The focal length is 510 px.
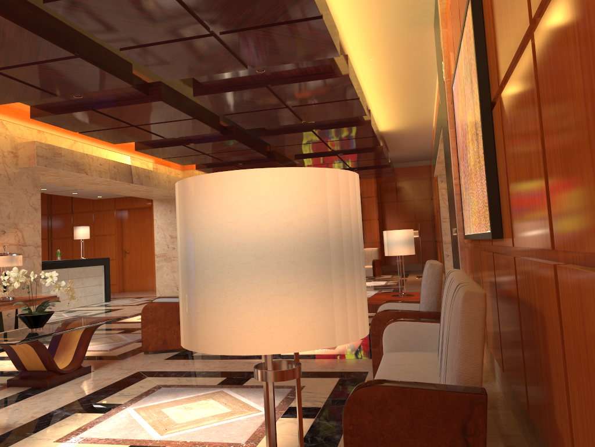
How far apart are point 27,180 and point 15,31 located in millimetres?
4699

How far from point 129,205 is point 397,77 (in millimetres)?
10297

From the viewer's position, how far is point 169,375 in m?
4.92

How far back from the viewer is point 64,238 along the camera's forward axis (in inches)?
668

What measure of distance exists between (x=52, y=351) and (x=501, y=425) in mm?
4340

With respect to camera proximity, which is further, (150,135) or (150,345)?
(150,135)

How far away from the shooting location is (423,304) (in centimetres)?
420

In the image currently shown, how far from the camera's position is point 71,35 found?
17.7 feet

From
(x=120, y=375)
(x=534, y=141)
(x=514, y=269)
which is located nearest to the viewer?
(x=534, y=141)

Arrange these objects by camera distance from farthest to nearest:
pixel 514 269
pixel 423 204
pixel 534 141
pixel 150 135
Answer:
pixel 423 204 > pixel 150 135 > pixel 514 269 > pixel 534 141

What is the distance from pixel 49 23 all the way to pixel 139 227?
40.2 ft

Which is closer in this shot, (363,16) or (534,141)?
(534,141)

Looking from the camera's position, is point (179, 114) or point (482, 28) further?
point (179, 114)

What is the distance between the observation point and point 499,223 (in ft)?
9.25

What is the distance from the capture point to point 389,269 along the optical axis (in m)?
19.9

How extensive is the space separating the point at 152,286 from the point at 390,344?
14.0 meters

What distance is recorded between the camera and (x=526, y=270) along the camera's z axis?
7.38 feet

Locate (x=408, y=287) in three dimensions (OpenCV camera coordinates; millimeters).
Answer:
(2759, 2088, 12766)

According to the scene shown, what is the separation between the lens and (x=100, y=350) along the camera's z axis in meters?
6.42

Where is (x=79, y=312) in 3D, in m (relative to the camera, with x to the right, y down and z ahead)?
(-4.70, 2.36, 11.09)

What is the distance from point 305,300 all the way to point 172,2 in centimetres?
421

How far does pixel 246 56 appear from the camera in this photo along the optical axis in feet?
18.8

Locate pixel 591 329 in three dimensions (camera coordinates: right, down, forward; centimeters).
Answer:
(80, 34, 140)
